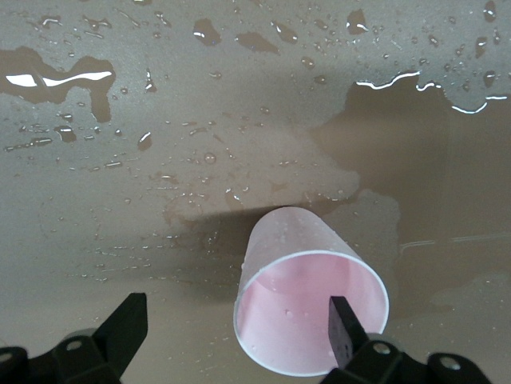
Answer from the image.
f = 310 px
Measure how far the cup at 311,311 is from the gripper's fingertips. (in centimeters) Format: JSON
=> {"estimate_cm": 5.8}
